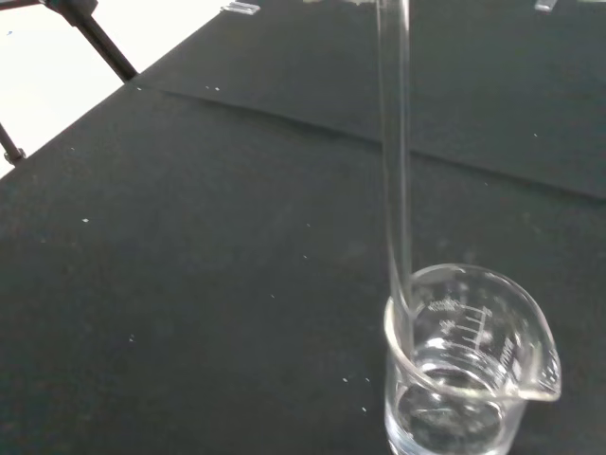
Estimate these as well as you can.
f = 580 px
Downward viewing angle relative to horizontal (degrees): 45°
